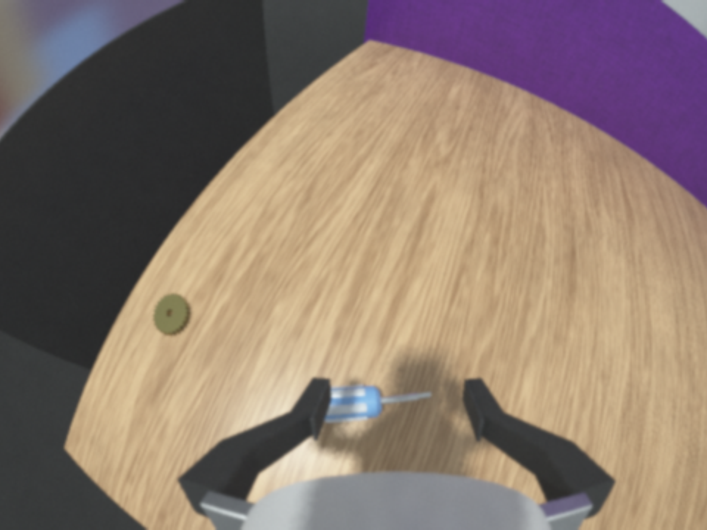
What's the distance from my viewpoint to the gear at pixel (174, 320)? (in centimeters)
22.6

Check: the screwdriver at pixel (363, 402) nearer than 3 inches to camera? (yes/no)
No.

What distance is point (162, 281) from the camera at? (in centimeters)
24.9

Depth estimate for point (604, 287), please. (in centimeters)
25.6

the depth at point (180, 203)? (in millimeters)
603

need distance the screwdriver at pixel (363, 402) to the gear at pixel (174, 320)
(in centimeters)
16.4

